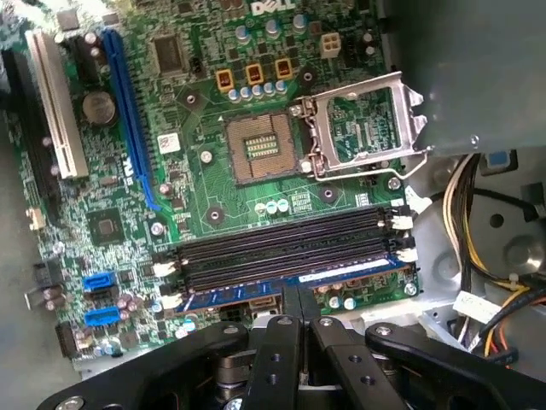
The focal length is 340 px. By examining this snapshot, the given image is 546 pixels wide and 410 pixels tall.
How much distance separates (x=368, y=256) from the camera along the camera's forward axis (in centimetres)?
21.6

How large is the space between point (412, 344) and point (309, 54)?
0.573ft

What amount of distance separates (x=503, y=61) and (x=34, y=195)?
10.35 inches

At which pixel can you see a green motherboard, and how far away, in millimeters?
(196, 184), 217 millimeters

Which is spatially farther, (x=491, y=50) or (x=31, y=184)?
(x=31, y=184)

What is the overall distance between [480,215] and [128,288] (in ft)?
0.802

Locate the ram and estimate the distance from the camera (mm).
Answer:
[345, 275], 193 mm

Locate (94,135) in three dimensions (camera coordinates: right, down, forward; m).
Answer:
(-0.114, -0.047, 0.212)

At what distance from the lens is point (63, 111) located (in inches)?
7.86

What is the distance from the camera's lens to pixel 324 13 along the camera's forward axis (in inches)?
8.11

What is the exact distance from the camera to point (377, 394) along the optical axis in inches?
2.95

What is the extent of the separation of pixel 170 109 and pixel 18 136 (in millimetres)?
99

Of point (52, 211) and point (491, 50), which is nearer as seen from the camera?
point (491, 50)

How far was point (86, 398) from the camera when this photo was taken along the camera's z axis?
7.6cm

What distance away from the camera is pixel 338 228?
0.216 metres

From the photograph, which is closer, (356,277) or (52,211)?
(356,277)

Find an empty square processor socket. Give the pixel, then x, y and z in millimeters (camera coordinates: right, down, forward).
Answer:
(258, 147), at (-10, -39, 214)

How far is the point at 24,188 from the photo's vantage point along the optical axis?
0.217m

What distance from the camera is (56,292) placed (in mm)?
217

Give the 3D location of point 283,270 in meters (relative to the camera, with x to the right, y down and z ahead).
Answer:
(0.006, 0.039, 0.217)
